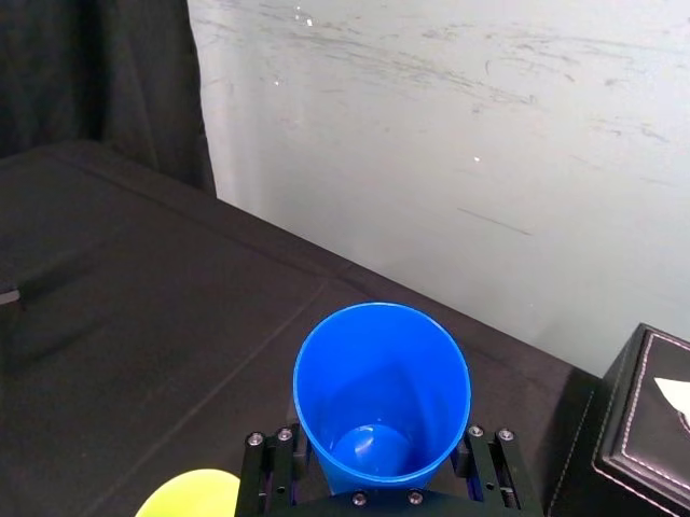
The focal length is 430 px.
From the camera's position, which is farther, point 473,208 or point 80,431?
point 473,208

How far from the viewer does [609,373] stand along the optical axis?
32.2cm

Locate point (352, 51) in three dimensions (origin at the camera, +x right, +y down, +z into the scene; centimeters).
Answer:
(0.4, -33.3, 65.6)

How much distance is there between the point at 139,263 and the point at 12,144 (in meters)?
0.412

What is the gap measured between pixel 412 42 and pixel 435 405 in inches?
22.18

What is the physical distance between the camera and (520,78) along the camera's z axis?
530 millimetres

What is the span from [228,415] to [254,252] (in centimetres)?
21.4

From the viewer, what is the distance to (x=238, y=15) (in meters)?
0.759

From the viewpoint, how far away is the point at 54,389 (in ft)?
1.177

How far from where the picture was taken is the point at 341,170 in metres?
0.794

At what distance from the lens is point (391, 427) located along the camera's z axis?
0.644ft

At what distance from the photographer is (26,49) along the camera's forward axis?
25.11 inches

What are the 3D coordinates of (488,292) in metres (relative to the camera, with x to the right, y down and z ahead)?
(0.239, 0.047, 0.727)

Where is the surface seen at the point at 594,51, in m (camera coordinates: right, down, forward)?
(0.275, -0.240, 0.471)

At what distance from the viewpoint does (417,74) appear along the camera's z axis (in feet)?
2.004

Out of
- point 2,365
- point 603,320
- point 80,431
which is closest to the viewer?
point 80,431

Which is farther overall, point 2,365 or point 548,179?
point 548,179

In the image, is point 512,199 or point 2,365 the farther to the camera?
point 512,199

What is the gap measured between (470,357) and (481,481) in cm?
26.6

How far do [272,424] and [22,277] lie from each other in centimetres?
34.4

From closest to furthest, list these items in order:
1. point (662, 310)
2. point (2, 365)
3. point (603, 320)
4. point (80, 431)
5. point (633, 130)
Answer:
point (80, 431)
point (2, 365)
point (633, 130)
point (662, 310)
point (603, 320)

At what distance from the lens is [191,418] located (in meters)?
0.343

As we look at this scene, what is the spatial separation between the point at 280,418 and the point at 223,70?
2.464 ft
